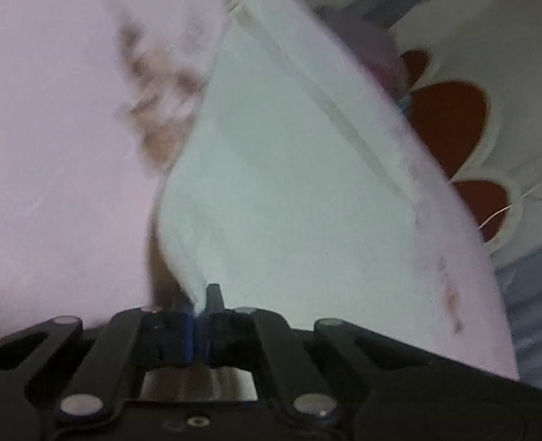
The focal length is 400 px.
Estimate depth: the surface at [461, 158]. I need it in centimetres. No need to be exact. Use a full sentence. The distance from the camera to the surface at [461, 158] is 157 centimetres.
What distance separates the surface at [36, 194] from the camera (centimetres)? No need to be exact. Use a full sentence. Measured from the camera, the surface at [36, 194] is 11 centimetres away.
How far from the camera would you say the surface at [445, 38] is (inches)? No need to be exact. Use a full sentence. Along the camera's viewing axis, the surface at [445, 38] is 81 inches out.
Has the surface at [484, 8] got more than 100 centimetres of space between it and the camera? yes
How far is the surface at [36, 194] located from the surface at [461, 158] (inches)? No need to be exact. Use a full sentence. The direct distance between the surface at [36, 194] and the surface at [461, 158] works out to 68 inches.
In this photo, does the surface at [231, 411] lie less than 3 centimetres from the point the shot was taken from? no
